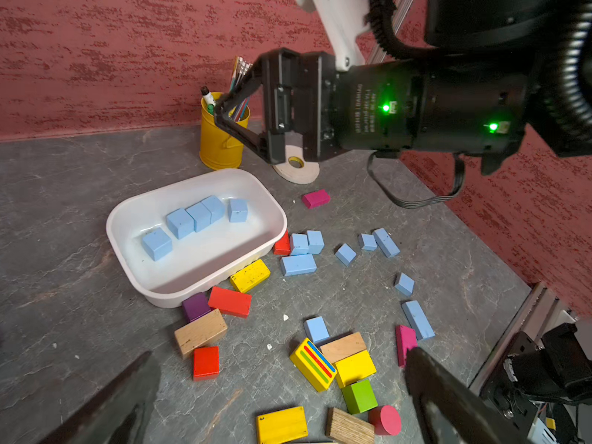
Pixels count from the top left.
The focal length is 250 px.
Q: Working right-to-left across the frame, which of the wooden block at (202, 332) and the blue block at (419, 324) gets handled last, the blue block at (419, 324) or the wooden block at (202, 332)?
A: the wooden block
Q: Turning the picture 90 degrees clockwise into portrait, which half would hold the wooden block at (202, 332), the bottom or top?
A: top
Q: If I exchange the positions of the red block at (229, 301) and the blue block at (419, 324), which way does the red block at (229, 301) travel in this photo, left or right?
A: right
